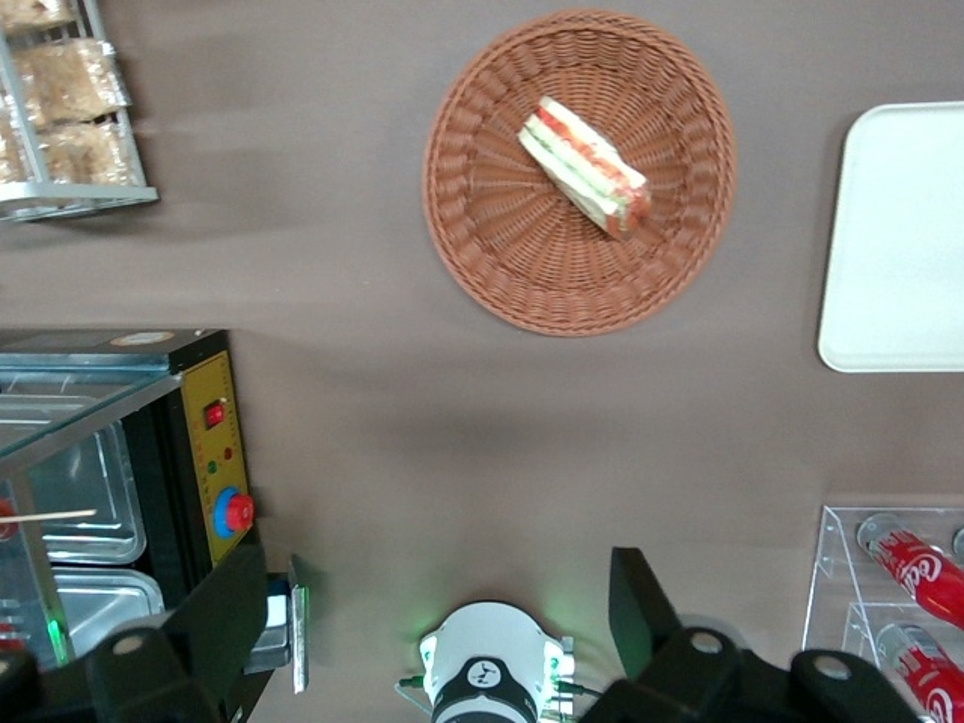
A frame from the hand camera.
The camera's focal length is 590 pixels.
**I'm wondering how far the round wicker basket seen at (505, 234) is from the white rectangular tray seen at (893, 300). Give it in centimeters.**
41.4 cm

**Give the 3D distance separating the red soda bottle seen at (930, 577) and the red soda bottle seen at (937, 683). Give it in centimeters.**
10.6 cm

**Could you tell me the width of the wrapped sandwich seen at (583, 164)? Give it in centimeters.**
5.5 cm

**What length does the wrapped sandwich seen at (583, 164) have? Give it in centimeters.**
14.4 cm

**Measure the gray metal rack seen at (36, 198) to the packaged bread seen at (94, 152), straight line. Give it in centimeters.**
11.8 cm

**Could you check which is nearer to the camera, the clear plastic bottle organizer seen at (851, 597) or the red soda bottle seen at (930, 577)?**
the red soda bottle

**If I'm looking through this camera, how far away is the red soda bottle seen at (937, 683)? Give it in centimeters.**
57.8 cm

